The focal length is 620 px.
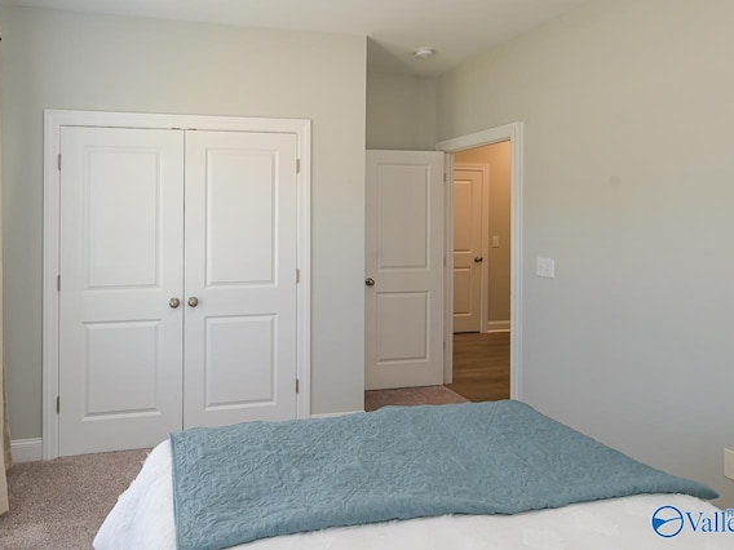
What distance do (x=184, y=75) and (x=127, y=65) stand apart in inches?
12.4

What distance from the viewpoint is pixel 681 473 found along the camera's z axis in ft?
9.15

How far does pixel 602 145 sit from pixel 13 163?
3168mm

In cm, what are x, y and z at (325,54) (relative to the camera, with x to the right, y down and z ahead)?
(-26, -138, 386)

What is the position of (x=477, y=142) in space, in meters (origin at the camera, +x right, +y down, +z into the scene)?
(0.79, -0.95, 4.41)

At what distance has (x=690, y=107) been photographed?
2704 mm

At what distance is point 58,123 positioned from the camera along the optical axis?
3.43 meters

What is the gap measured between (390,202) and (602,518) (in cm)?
359

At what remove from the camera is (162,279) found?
143 inches

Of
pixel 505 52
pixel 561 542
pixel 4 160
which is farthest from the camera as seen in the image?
pixel 505 52

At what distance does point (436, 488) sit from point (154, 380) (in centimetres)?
250

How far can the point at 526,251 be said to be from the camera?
153 inches

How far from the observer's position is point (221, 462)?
1.77 meters

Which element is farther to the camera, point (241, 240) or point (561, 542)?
point (241, 240)

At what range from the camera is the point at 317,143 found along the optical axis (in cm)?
386

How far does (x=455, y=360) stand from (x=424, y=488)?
14.8 ft

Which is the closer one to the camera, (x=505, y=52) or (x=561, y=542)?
(x=561, y=542)

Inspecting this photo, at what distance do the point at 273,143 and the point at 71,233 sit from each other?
50.1 inches

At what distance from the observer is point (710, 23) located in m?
2.61

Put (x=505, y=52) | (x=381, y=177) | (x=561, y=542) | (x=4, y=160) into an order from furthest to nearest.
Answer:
1. (x=381, y=177)
2. (x=505, y=52)
3. (x=4, y=160)
4. (x=561, y=542)

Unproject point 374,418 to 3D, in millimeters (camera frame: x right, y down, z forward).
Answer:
(25, 512, 2194)

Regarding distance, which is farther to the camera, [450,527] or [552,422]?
[552,422]

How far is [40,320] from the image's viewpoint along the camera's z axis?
3.46m
